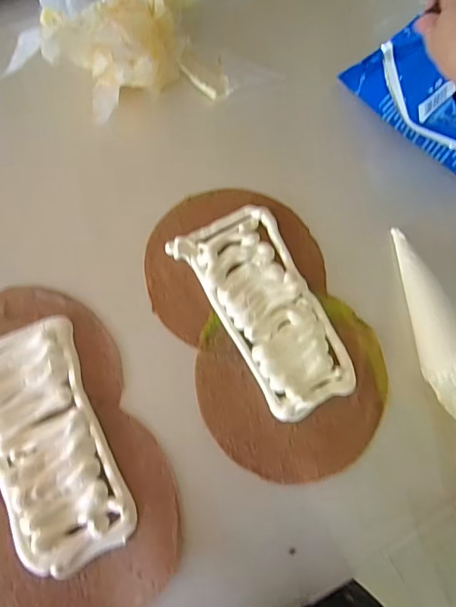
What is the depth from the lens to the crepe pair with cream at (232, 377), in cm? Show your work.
Opposite edges: (206, 191), (336, 474)
Actual size parallel to the image plane ≈ 34.6 cm
Size in pixels = sqrt((336 - 206)^2 + (474 - 191)^2) = 311 px
Focal length ≈ 450 px
Distance from the camera = focal length * actual size / size in pixels = 450 * 34.6 / 311 = 50.1 cm
